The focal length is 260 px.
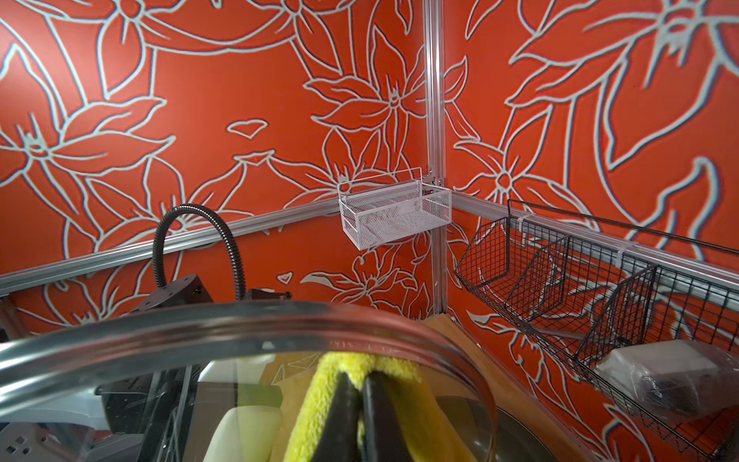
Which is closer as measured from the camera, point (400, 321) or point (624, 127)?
point (400, 321)

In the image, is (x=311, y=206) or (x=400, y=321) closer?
(x=400, y=321)

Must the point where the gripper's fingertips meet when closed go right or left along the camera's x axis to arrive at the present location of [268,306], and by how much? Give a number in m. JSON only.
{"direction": "left", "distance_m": 0.031}

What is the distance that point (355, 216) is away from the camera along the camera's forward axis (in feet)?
1.858

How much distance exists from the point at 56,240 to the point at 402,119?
0.815 metres

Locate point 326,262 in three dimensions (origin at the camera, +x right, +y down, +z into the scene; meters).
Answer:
(-0.101, 0.100, 0.744)

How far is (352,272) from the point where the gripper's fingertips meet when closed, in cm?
69.1

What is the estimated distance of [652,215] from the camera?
1.154 ft

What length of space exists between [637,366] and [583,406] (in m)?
0.315

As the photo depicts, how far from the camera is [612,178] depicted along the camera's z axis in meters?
0.385

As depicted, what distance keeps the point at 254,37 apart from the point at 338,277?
1.909ft

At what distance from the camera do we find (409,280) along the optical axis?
0.863 meters

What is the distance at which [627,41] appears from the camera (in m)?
0.339

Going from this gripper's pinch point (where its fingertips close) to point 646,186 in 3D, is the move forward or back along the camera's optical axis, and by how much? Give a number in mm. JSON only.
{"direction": "forward", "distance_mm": 257}

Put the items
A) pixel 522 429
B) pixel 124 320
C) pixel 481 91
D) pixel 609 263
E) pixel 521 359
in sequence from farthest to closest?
pixel 521 359
pixel 481 91
pixel 522 429
pixel 609 263
pixel 124 320

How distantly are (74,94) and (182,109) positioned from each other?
0.565 feet

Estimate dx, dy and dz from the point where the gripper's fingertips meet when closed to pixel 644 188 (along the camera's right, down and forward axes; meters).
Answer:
(0.388, -0.097, 0.258)

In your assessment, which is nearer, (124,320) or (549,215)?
(124,320)

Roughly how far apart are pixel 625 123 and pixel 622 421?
1.529 ft

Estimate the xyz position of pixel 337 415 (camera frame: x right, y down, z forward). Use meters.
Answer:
(-0.006, 0.047, 0.069)

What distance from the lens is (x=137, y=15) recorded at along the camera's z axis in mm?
478

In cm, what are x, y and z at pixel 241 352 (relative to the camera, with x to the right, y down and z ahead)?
(-3.7, 3.7, 8.0)

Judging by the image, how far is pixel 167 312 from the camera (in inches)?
3.07

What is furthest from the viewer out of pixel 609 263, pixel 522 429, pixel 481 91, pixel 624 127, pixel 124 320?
pixel 481 91

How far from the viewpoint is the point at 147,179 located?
21.69 inches

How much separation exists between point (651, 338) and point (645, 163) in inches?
9.40

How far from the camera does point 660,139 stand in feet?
1.082
